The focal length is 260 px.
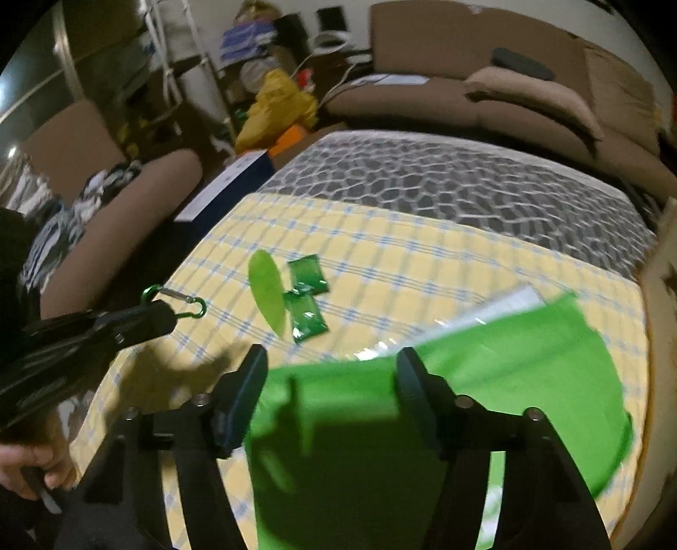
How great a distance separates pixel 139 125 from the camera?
81.3cm

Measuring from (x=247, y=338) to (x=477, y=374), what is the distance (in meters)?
0.187

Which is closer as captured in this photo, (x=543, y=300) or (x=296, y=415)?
(x=296, y=415)

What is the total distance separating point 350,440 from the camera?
13.5cm

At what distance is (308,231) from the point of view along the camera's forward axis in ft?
0.972

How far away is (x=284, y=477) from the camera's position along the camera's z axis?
5.06 inches

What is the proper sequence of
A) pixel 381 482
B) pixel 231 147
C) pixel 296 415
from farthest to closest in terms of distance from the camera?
pixel 231 147
pixel 296 415
pixel 381 482

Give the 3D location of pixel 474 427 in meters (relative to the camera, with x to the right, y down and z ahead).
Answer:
(0.044, 0.045, 0.062)

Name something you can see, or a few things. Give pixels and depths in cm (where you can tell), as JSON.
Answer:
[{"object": "small green carabiner", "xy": [174, 301]}, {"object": "green bag", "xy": [487, 381], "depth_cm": 13.2}]

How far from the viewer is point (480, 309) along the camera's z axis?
185 millimetres

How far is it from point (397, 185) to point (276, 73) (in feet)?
2.444

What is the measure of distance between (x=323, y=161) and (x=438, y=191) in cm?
20.6

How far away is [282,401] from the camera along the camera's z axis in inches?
6.26

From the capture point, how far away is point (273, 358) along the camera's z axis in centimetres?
20.4

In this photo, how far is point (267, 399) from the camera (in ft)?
0.529

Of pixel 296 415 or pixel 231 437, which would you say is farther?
pixel 296 415

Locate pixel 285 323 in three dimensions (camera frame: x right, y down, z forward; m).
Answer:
(-0.041, 0.037, 0.224)

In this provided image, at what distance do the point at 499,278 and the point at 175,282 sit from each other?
1.178ft
